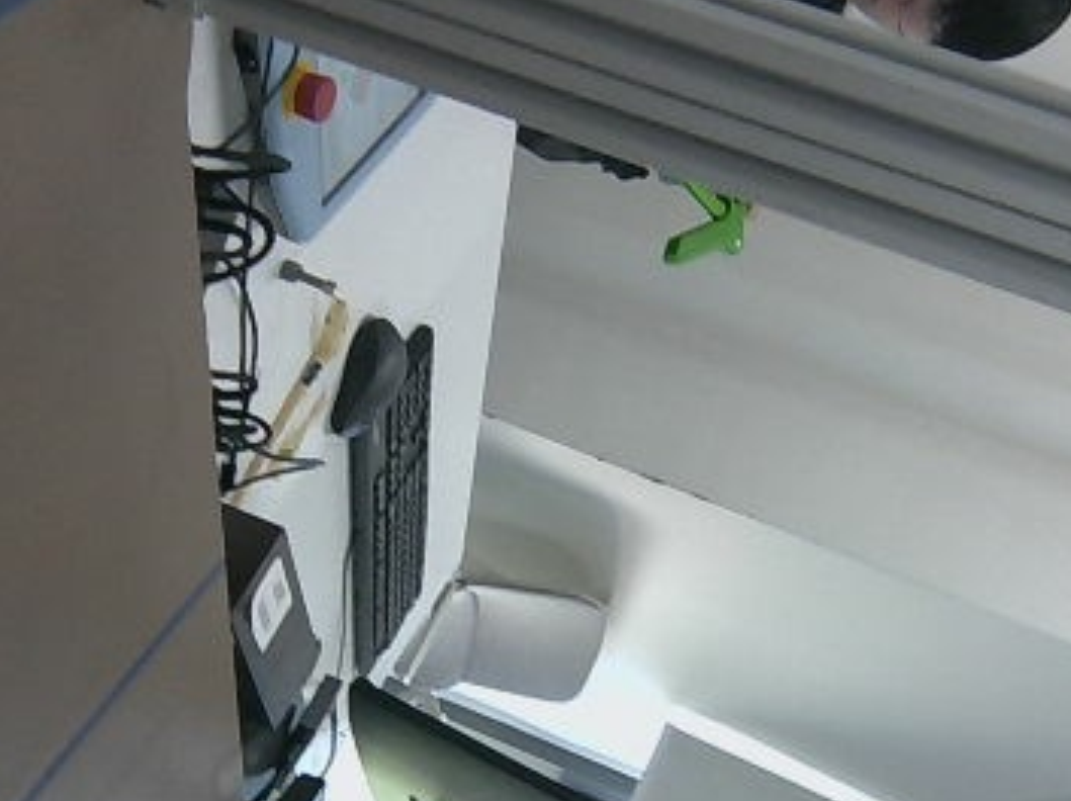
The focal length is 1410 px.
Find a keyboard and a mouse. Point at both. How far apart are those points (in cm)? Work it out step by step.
Keyboard: pixel (392, 450), depth ≈ 134.1 cm
Mouse: pixel (380, 359), depth ≈ 118.7 cm
Gap in the image plane ≈ 6.0 cm
Depth gap = 134.1 - 118.7 = 15.4 cm
Distance = √(gap in the image plane² + depth gap²) = √(6.0² + 15.4²) = 16.5 cm
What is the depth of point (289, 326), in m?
1.05
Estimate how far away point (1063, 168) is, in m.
0.44
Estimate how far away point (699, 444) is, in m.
2.48
